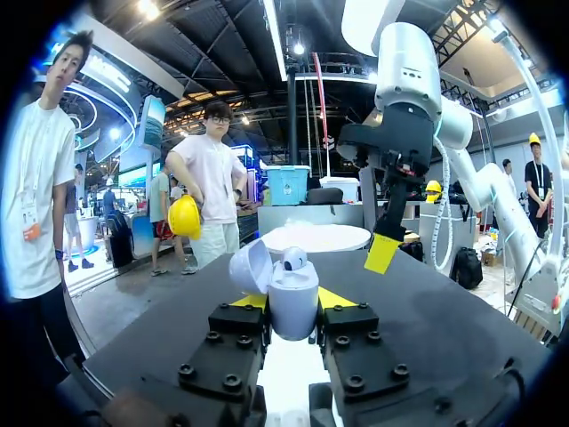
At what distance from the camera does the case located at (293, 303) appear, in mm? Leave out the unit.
86
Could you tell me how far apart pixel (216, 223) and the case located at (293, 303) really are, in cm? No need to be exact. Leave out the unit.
96
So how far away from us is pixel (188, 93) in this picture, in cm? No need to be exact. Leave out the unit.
406
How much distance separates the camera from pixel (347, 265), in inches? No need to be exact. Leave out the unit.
20
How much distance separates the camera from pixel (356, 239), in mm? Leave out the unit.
890
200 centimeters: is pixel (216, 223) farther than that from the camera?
no
